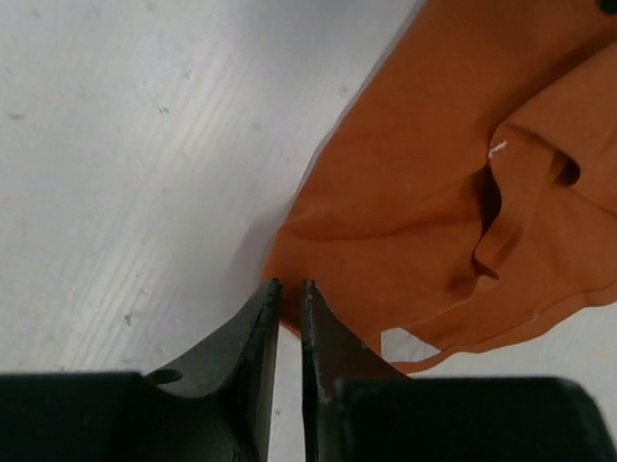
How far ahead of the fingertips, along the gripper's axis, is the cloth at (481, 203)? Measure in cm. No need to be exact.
5
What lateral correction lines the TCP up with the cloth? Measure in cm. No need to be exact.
8 to the right
